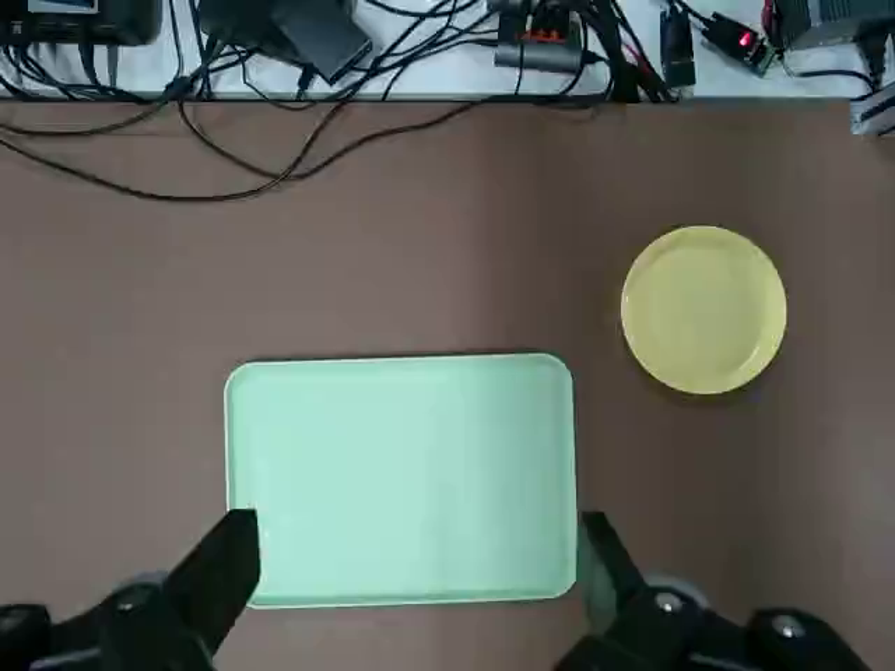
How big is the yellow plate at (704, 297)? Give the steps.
True size ≈ 18.5 cm
Edge pixels: (704, 227), (704, 393)
Apparent size = 393 - 227 = 166 px
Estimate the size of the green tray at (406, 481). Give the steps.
True size ≈ 38.3 cm
Edge pixels: (227, 486), (573, 475)
Apparent size = sqrt((573 - 227)^2 + (486 - 475)^2) = 346 px
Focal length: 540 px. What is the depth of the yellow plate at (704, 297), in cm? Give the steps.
Depth = focal length * true size / apparent size = 540 * 18.5 / 166 = 60.2 cm
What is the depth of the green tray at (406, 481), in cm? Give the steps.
Depth = focal length * true size / apparent size = 540 * 38.3 / 346 = 59.8 cm
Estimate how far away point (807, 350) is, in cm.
61.3
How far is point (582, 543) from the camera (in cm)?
12.9
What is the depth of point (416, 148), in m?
0.61
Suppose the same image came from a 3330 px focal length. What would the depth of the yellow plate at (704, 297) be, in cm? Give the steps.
Depth = focal length * true size / apparent size = 3330 * 18.5 / 166 = 371.1 cm
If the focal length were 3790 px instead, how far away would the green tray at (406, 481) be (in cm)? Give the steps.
Depth = focal length * true size / apparent size = 3790 * 38.3 / 346 = 419.5 cm
